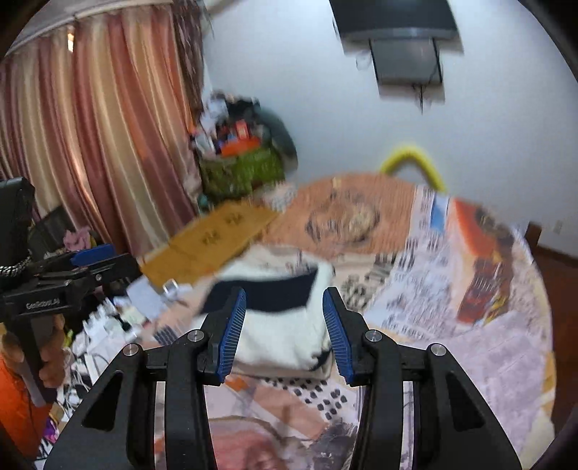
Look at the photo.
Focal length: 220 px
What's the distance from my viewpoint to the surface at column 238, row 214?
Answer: 89 cm
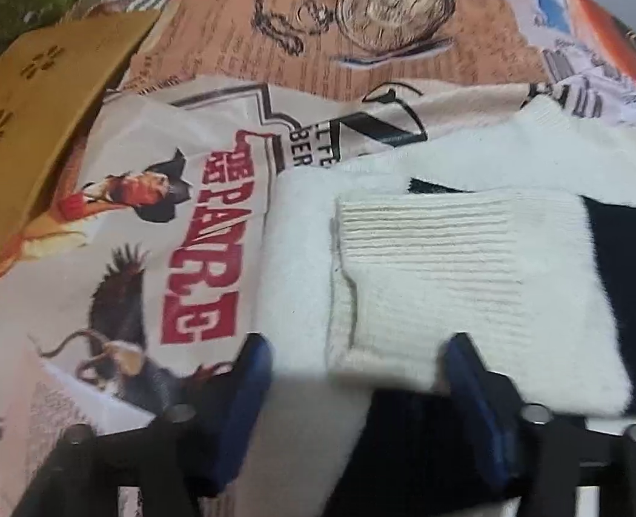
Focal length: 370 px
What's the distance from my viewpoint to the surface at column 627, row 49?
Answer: 33 cm
